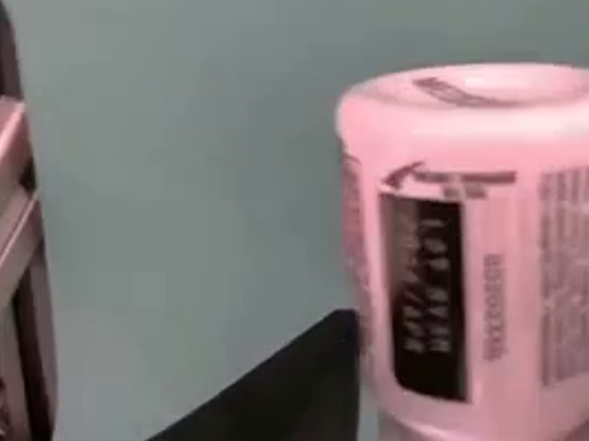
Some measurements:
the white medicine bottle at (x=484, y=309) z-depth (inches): 3.0
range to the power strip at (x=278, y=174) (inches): Not in this picture.
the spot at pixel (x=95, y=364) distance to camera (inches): 6.0
